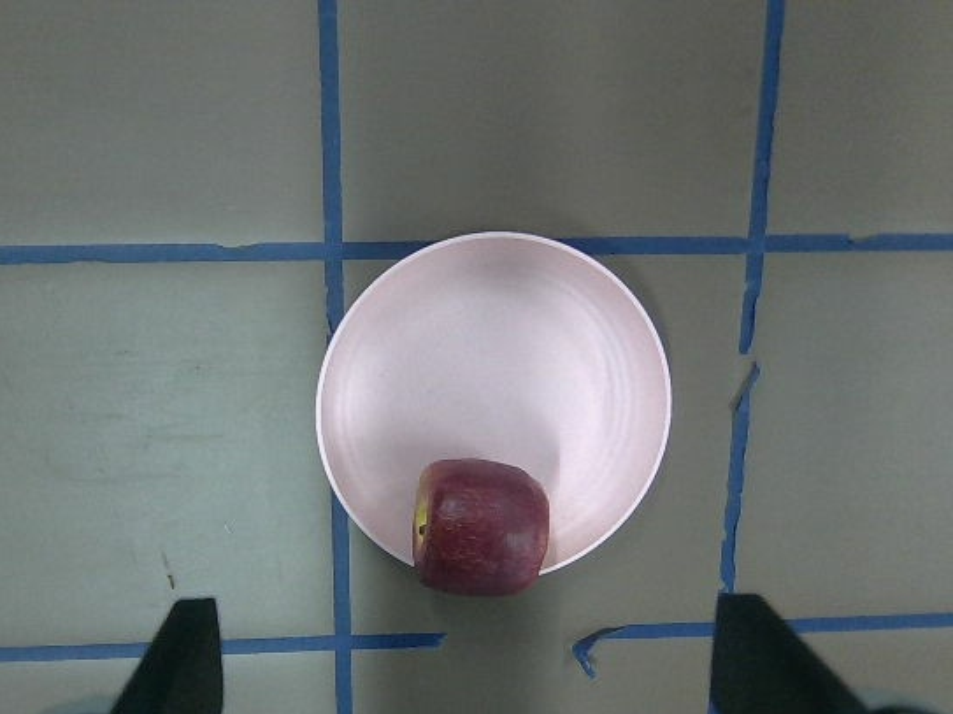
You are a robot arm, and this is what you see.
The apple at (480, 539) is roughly 7.2 cm across.
